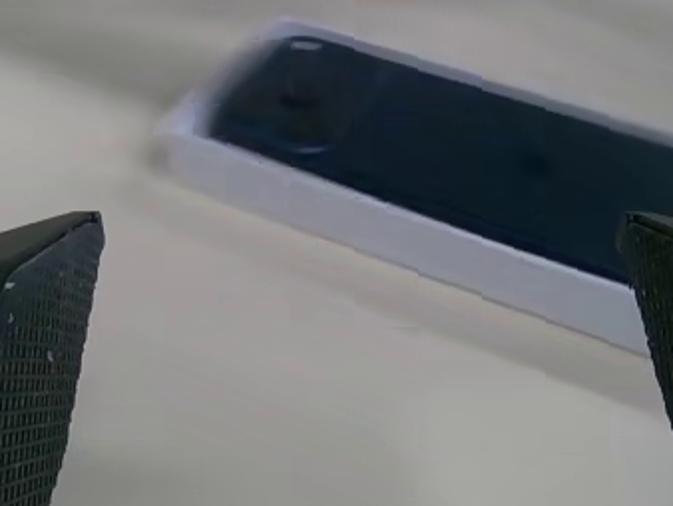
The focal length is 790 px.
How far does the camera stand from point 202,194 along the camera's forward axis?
0.237 m

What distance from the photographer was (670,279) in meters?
0.094

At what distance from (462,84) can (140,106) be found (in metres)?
0.111

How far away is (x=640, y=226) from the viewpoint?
0.338ft

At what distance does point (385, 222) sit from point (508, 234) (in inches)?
1.32

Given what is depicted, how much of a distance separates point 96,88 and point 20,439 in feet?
0.694

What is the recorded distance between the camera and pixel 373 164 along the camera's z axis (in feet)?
0.753

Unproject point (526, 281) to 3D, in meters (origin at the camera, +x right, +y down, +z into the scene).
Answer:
(0.051, 0.007, 0.216)

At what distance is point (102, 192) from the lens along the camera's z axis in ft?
0.755

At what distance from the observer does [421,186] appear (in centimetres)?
22.6

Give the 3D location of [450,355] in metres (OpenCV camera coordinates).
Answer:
(0.029, 0.026, 0.208)

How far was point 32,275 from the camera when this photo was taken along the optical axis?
3.01 inches

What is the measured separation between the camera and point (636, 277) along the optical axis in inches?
4.05

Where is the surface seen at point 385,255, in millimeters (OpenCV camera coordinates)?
(14, 0, 227)

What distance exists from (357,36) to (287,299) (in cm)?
14.5

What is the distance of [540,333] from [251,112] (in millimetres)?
106

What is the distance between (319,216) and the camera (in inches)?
8.97
